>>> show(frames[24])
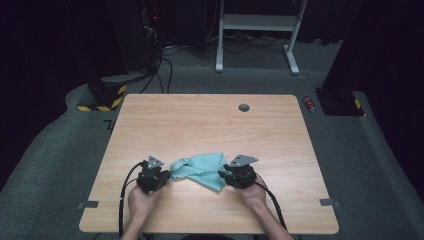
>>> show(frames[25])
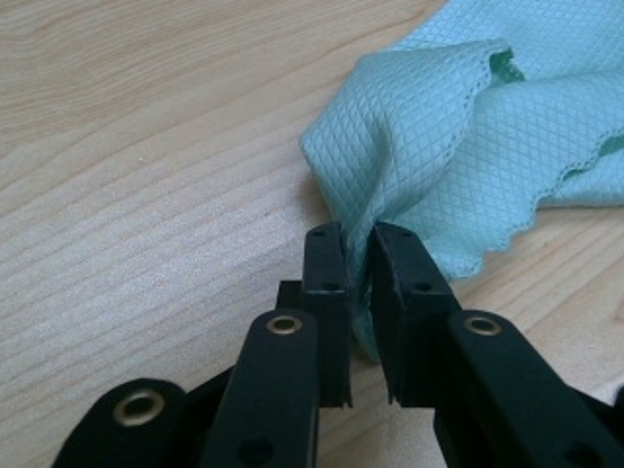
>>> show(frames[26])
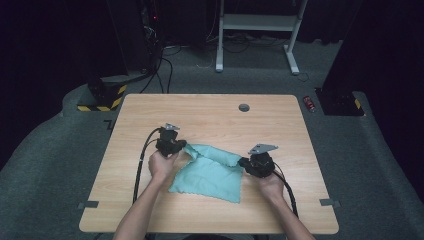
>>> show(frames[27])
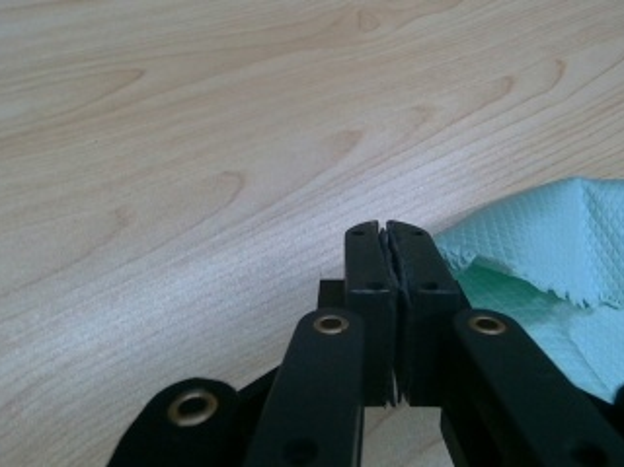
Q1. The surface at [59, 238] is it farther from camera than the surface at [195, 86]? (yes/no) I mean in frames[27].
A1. No.

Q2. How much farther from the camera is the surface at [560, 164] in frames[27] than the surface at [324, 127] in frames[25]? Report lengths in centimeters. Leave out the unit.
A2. 6.4

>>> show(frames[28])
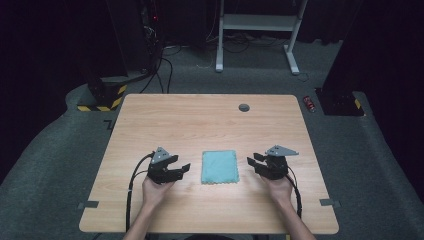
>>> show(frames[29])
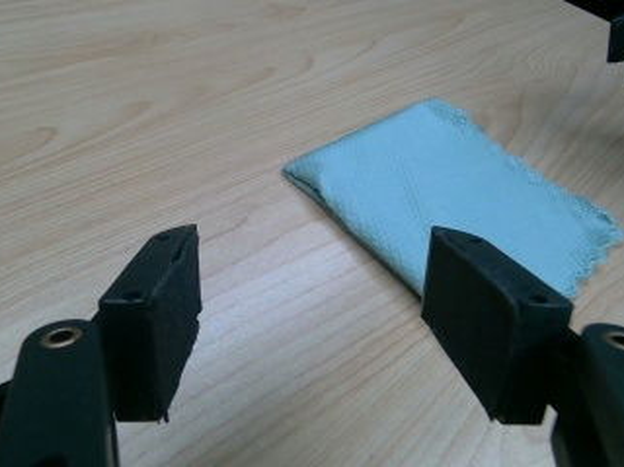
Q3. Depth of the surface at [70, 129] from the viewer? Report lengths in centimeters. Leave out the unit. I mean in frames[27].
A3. 16.4

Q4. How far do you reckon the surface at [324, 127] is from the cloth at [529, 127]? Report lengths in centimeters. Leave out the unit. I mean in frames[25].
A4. 5.6

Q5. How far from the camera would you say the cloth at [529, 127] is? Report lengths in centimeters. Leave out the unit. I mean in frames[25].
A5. 11.4

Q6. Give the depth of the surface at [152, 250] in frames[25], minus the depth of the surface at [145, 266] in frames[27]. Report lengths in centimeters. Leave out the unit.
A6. -2.1

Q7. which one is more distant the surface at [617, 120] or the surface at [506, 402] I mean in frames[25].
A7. surface at [617, 120]

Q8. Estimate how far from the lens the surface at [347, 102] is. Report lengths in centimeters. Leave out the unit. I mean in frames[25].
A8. 10.9

